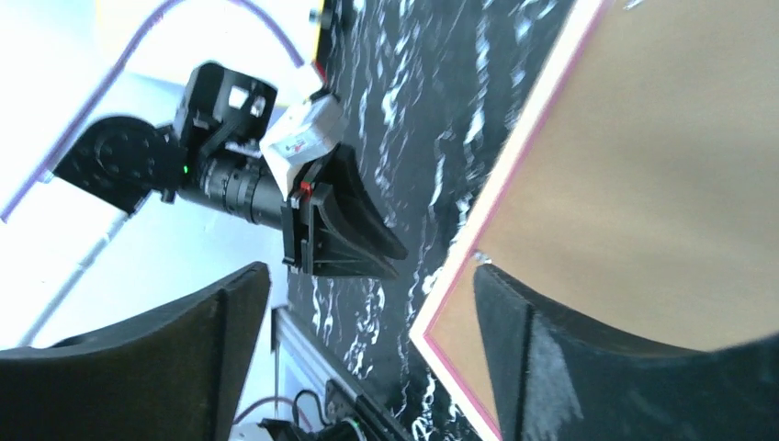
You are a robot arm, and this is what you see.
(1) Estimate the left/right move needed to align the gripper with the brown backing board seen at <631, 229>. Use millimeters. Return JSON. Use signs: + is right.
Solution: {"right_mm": 155}
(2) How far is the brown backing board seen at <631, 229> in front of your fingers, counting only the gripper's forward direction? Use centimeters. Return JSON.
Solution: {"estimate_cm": 6.8}
